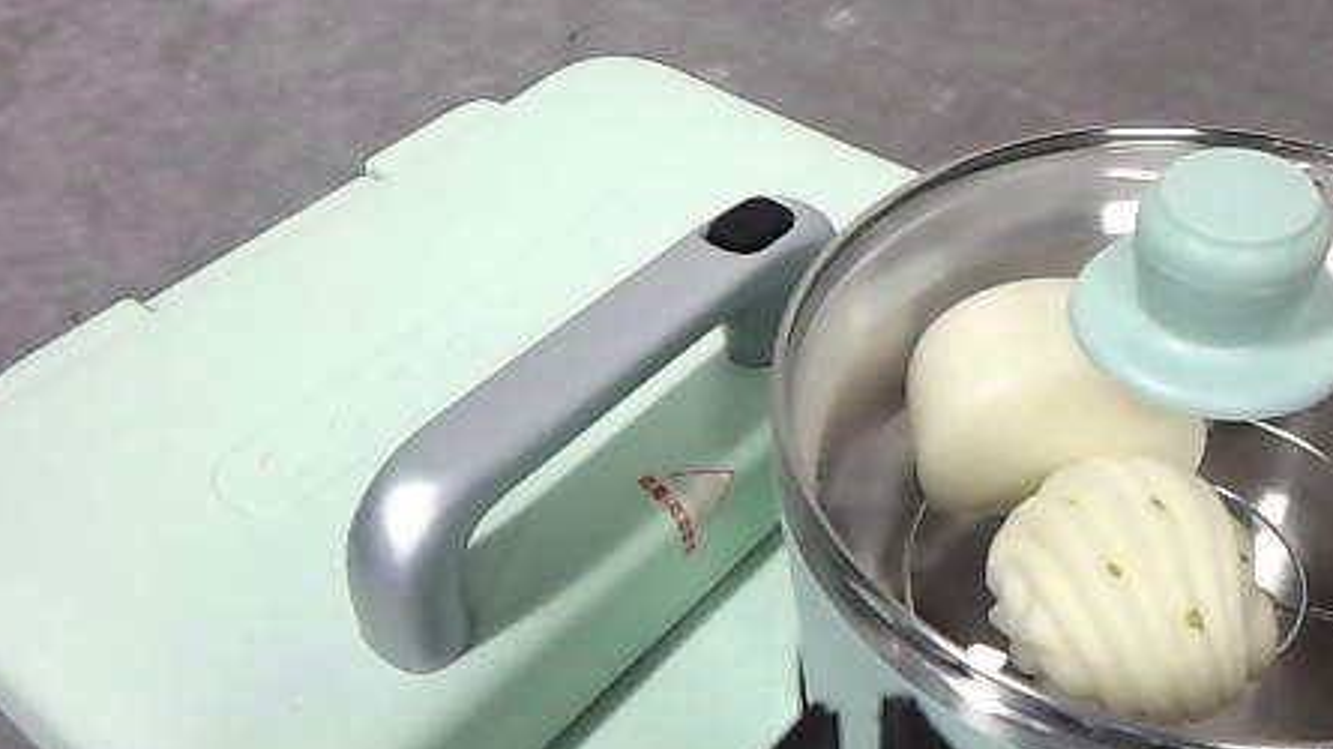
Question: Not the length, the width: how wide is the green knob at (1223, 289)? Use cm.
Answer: 4.0cm

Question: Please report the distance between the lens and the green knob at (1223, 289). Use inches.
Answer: 8.4in

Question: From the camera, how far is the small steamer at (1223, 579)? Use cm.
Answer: 24.8cm

